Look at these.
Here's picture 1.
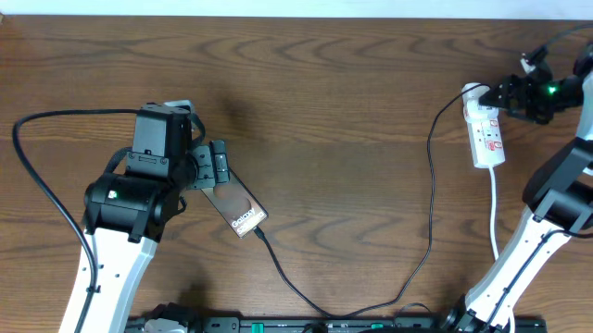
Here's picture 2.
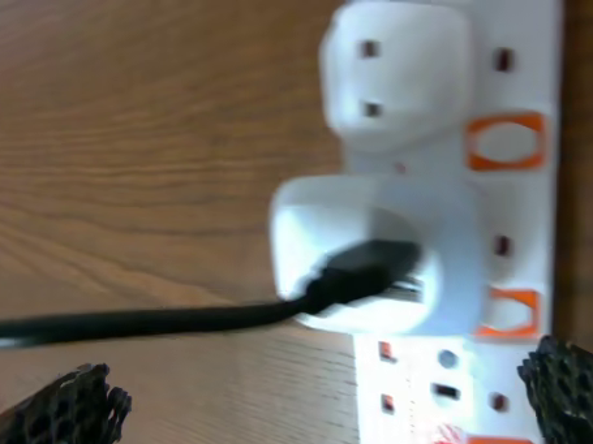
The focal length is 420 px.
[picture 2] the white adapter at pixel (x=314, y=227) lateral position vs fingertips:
0.004 meters right
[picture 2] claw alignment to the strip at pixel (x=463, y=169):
0.049 meters right, 0.035 meters up
